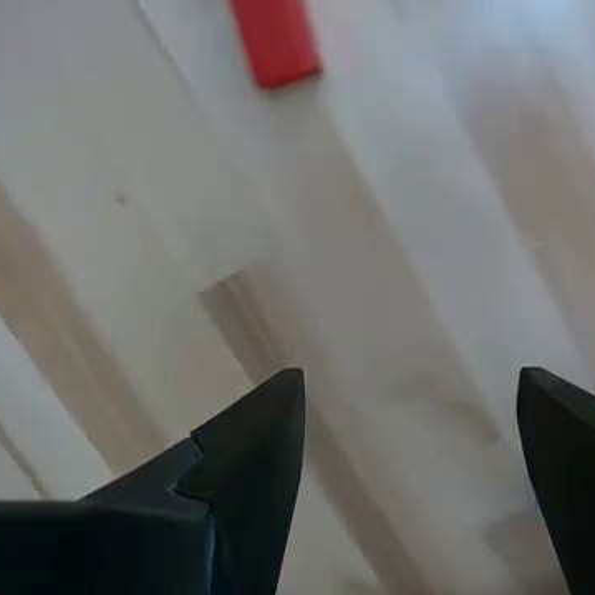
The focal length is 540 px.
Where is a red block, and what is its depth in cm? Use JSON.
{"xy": [274, 38], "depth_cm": 18.6}
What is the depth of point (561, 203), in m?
0.204
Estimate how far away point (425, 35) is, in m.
0.194
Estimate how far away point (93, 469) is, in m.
0.259
